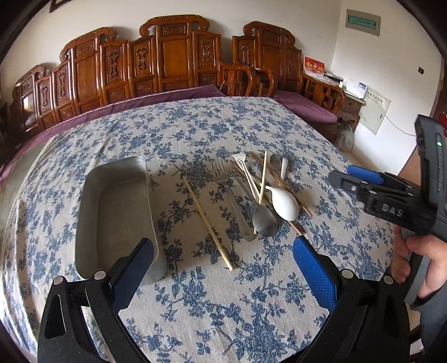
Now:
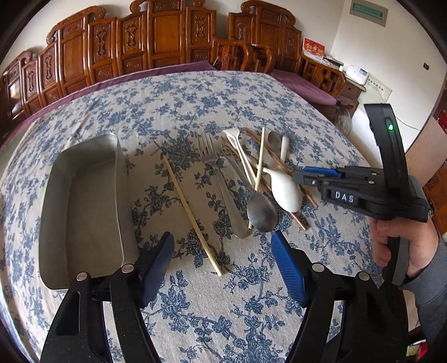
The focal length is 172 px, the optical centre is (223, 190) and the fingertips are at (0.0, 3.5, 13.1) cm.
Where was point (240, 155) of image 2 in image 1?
[246, 175]
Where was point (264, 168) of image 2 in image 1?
[266, 186]
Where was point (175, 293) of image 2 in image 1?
[195, 284]
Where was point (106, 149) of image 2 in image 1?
[134, 170]
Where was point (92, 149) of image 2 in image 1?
[121, 168]
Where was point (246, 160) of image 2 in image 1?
[251, 179]
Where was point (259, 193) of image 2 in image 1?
[262, 206]
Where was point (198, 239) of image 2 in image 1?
[213, 242]
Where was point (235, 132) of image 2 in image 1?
[242, 156]
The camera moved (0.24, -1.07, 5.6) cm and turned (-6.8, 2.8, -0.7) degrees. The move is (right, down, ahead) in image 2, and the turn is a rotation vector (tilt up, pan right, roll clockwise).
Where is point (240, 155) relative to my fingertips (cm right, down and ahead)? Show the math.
In image 1: (246, 175)
Lens distortion: small
Without the rotation = (246, 175) rotated by (6.8, -2.8, 0.7) degrees = (238, 154)
Shift in x = 238 - 240 = -2 px, too small to triangulate
Depth by eye ≈ 27.2 cm
Right of the camera = (x - centre x) × depth / focal length = (240 - 223) × 27.2 / 172 = 2.7 cm
Down from the camera = (y - centre y) × depth / focal length = (155 - 190) × 27.2 / 172 = -5.5 cm
From the fingertips = (right, down, depth) - fingertips = (2.7, -5.5, 27.2) - (0.0, 3.5, 13.1) = (2.7, -9.0, 14.1) cm
Between the fingers? no
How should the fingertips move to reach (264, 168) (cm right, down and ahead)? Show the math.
In image 1: (266, 186)
Lens distortion: small
Without the rotation = (266, 186) rotated by (6.8, -2.8, 0.7) degrees = (258, 166)
Shift in x = 258 - 264 = -6 px, too small to triangulate
Depth by eye ≈ 25.0 cm
Right of the camera ≈ 6.2 cm
Down from the camera ≈ -3.2 cm
From the fingertips = (right, down, depth) - fingertips = (6.2, -3.2, 25.0) - (0.0, 3.5, 13.1) = (6.2, -6.7, 11.9) cm
Between the fingers? no
